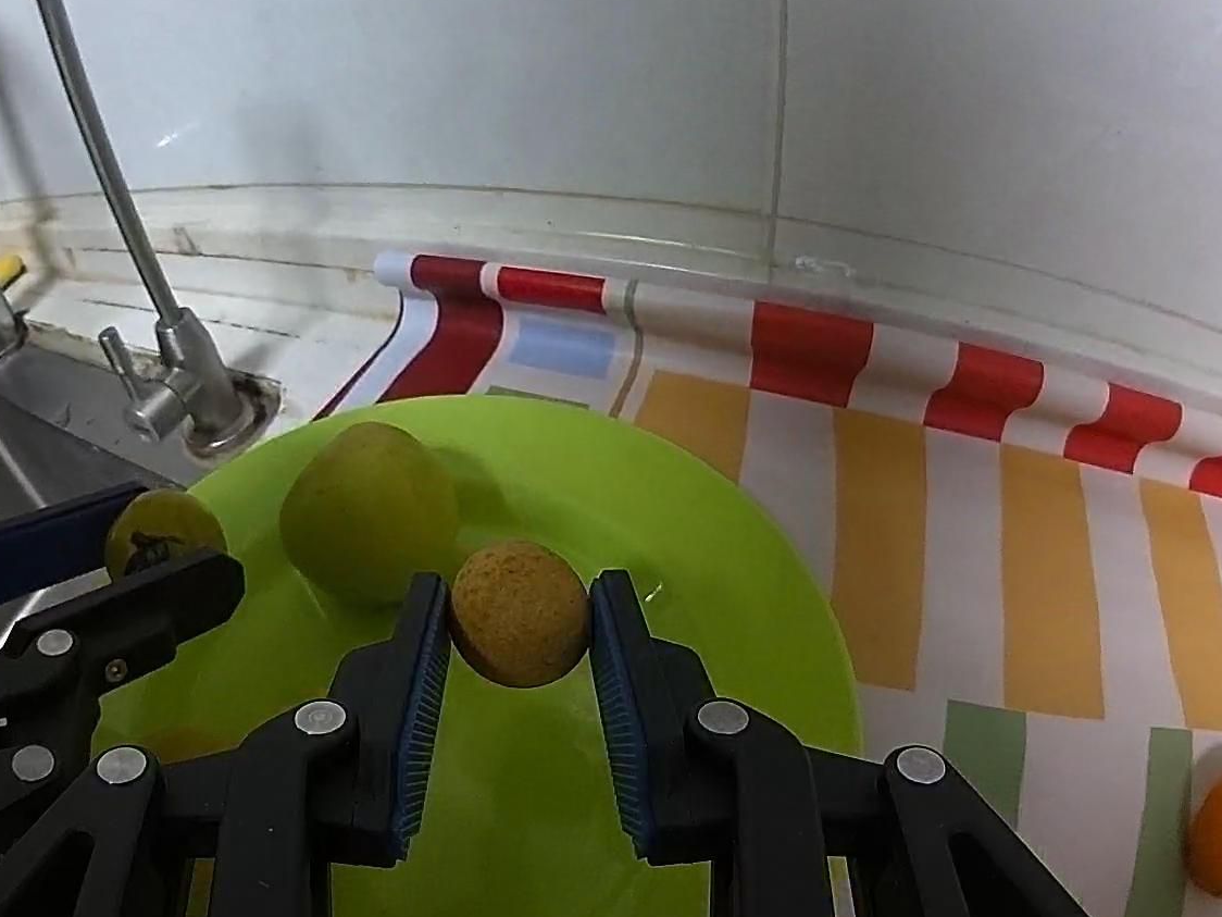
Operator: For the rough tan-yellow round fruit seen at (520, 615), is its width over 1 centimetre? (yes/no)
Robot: yes
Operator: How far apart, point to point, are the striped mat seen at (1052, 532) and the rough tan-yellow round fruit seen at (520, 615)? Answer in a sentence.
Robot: The direct distance between the striped mat seen at (1052, 532) and the rough tan-yellow round fruit seen at (520, 615) works out to 19.4 centimetres.
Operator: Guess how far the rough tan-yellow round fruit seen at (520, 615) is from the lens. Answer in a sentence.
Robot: The distance from the camera to the rough tan-yellow round fruit seen at (520, 615) is 10.9 centimetres.
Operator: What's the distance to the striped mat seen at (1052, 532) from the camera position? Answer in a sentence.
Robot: The estimated depth of the striped mat seen at (1052, 532) from the camera is 17.3 centimetres.
